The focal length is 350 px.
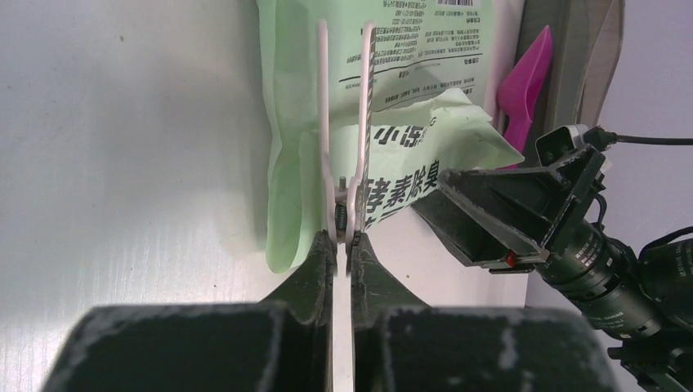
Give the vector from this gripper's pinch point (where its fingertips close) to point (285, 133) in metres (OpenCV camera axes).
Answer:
(-0.028, -0.048, 0.015)

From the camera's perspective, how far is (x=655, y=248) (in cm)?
25.0

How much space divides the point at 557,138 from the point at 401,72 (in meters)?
0.185

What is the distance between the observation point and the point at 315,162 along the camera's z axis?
0.532 ft

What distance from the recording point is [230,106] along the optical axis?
0.539 ft

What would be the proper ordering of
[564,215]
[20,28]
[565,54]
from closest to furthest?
[20,28]
[564,215]
[565,54]

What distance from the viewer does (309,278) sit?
9.3cm

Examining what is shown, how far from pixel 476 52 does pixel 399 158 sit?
14.4 centimetres

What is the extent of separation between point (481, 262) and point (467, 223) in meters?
0.035

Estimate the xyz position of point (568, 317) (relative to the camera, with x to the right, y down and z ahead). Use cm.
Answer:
(2.1, 1.1, 3.3)

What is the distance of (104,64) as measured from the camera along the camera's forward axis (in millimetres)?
124

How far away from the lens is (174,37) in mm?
142

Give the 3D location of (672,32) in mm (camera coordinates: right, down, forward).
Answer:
(618, -315, 666)

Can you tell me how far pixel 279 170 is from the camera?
0.556 feet

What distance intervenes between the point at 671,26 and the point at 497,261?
74.1 centimetres

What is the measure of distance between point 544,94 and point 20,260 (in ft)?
1.694

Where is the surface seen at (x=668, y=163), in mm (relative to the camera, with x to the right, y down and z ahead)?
(609, -64, 660)

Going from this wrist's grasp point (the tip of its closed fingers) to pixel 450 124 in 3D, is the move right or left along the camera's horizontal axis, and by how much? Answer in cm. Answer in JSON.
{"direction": "right", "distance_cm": 7.4}

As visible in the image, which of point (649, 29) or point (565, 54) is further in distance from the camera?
point (649, 29)

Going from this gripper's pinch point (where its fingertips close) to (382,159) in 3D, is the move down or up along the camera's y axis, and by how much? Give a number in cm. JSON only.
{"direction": "up", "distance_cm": 4.0}

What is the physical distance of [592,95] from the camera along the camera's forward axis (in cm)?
59.2

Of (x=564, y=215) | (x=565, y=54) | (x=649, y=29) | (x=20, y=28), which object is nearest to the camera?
(x=20, y=28)

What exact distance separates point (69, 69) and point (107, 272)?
0.073 metres

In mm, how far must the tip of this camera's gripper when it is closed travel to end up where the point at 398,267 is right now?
166

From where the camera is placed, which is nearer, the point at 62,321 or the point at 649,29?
the point at 62,321

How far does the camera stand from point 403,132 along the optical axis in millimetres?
213

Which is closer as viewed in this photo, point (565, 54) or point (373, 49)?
point (373, 49)
